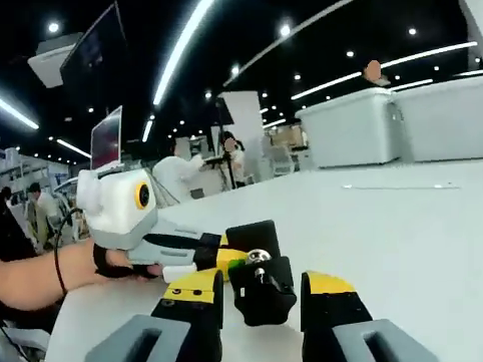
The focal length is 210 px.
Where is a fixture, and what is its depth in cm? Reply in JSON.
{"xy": [253, 235], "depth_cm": 20.0}
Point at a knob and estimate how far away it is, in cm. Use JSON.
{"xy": [263, 297], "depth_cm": 9.6}
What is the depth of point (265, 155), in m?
3.555
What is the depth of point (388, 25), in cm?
265.9
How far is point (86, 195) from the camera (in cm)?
12.9
